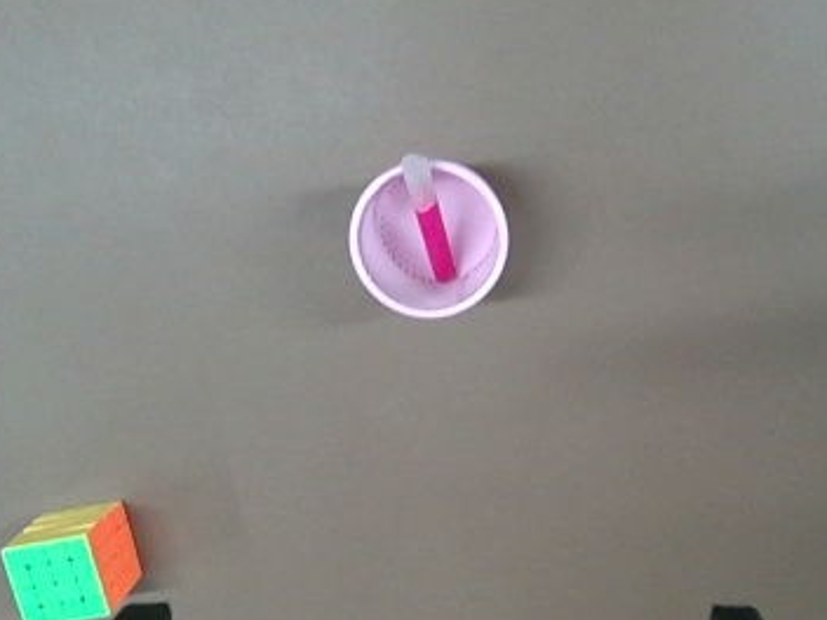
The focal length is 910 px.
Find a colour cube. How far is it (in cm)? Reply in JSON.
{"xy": [74, 567], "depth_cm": 59.7}
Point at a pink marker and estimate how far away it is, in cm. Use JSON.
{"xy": [417, 167], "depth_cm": 49.8}
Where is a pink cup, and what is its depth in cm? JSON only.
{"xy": [386, 243], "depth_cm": 60.1}
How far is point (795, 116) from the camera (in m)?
0.60
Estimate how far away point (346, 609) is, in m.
0.67
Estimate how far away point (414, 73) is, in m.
0.59
